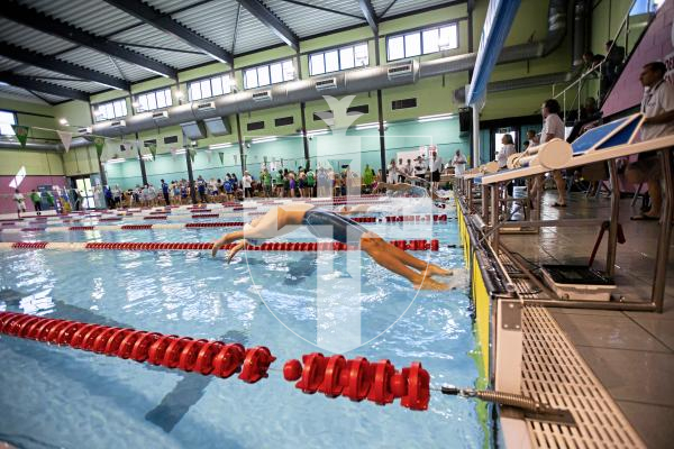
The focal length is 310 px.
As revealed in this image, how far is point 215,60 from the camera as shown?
16375 millimetres

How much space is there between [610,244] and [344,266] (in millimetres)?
2675

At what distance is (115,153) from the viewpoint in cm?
1989

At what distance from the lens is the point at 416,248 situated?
169 inches

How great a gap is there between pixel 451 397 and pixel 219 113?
1629 centimetres

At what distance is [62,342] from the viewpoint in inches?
86.1

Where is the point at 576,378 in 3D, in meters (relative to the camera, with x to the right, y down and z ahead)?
(0.87, 0.56, 1.14)

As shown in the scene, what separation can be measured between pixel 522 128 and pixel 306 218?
13.0 metres

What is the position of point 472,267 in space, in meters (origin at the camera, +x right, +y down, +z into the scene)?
(0.97, 0.31, 2.26)

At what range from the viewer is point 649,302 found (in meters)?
1.62

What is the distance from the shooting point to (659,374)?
1156 mm

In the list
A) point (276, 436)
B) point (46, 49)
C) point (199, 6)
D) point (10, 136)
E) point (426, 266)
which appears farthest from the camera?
point (10, 136)

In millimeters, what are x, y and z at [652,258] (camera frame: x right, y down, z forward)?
(2346, 255, 2344)

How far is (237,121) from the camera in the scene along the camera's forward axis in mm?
16844

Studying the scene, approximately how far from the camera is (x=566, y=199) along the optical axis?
648 cm

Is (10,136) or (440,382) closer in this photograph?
(440,382)

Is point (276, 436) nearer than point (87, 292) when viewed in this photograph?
Yes

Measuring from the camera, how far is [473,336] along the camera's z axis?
2102 millimetres

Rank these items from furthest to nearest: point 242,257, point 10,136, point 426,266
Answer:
point 10,136 > point 242,257 > point 426,266

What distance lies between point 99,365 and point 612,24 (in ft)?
43.5

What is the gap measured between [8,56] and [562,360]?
20.3 metres

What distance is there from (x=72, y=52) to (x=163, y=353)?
1877cm
